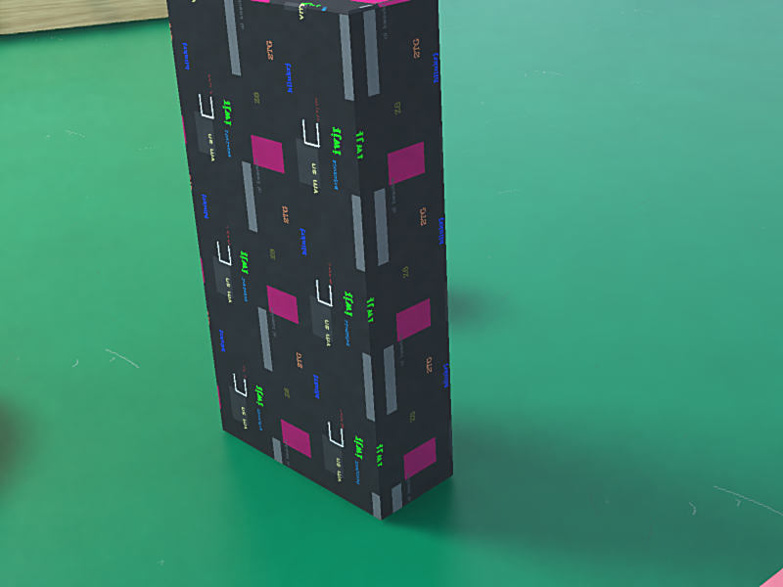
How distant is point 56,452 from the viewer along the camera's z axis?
423 mm

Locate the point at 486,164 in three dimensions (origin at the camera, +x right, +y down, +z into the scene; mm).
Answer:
(61, -82, 710)

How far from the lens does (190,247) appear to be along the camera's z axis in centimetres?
60.7

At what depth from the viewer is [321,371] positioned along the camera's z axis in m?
0.37

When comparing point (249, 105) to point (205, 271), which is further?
point (205, 271)

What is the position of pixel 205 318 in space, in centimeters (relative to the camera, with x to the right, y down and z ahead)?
(-8.7, 1.2, 52.4)

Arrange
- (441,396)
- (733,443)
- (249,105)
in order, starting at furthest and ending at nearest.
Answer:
(733,443), (441,396), (249,105)

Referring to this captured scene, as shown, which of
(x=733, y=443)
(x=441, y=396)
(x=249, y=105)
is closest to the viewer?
(x=249, y=105)

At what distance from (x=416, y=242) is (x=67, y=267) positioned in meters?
0.30

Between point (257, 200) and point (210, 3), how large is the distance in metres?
0.06

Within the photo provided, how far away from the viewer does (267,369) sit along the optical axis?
15.46 inches

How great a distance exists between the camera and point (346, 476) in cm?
37.9

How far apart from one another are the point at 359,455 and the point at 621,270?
0.23 meters

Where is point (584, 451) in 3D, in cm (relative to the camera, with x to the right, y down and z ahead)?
(7.0, 5.7, 40.6)

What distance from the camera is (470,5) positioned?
1.21 m

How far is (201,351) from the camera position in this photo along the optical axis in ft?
1.62

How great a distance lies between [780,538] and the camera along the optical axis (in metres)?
0.35

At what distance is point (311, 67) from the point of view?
322 mm

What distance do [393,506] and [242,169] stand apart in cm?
12.3

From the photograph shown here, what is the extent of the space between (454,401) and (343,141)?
154 millimetres

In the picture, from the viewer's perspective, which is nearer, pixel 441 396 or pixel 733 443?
pixel 441 396

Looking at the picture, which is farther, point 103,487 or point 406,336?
point 103,487

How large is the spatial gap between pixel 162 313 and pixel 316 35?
247 millimetres
